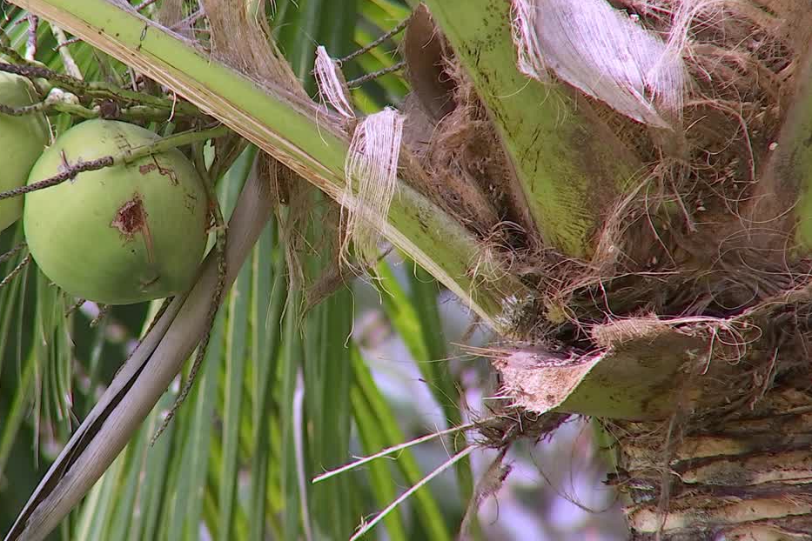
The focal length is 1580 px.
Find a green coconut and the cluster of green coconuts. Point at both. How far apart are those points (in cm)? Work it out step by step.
Green coconut: pixel (116, 218), depth ≈ 163.1 cm
Cluster of green coconuts: pixel (15, 152), depth ≈ 168.0 cm
Gap in the image plane ≈ 13.3 cm
Depth gap = 168.0 - 163.1 = 4.9 cm
Total distance = √(gap in the image plane² + depth gap²) = √(13.3² + 4.9²) = 14.2 cm
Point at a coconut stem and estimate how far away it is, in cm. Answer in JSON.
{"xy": [98, 165], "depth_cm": 161.0}
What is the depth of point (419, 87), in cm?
178.9
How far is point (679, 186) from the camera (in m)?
1.586
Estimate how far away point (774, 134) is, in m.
1.589
